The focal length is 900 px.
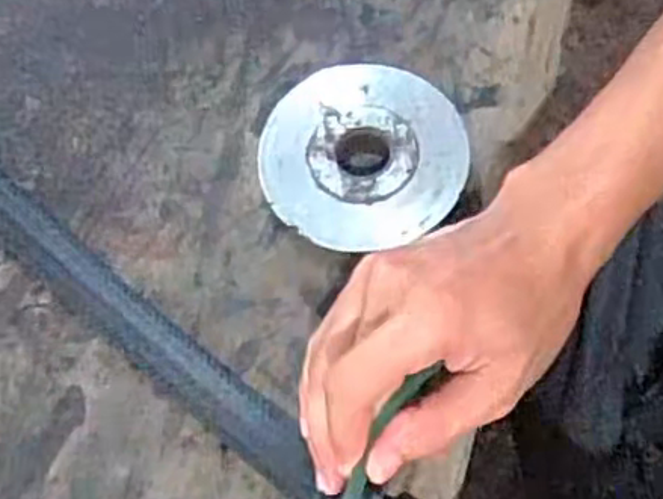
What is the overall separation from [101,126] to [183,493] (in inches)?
7.29

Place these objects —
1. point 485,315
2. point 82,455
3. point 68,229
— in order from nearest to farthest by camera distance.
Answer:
1. point 485,315
2. point 82,455
3. point 68,229

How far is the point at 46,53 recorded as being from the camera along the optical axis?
0.471 meters

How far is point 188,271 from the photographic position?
418 millimetres

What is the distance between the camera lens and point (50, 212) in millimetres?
436

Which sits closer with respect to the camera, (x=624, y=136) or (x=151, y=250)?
(x=624, y=136)

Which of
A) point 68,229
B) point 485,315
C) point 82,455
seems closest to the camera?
point 485,315

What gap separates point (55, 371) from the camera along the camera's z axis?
406mm

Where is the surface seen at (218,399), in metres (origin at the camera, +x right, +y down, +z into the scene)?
(-0.048, 0.063, 0.393)

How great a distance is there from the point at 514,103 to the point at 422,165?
0.076m

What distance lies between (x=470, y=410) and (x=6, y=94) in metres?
0.292

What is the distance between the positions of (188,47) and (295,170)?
0.355 ft

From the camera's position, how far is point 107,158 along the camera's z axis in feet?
1.463

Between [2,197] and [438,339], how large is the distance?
9.51 inches

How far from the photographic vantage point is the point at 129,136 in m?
0.450

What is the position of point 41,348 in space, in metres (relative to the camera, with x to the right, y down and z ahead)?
(-0.129, 0.043, 0.411)

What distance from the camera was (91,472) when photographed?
387 millimetres

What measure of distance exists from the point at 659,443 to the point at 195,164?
0.270m

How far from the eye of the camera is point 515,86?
45.0 centimetres

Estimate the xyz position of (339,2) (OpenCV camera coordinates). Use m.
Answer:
(0.004, -0.133, 0.468)

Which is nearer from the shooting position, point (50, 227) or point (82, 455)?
point (82, 455)

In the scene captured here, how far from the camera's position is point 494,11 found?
1.508 feet

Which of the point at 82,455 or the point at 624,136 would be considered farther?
the point at 82,455
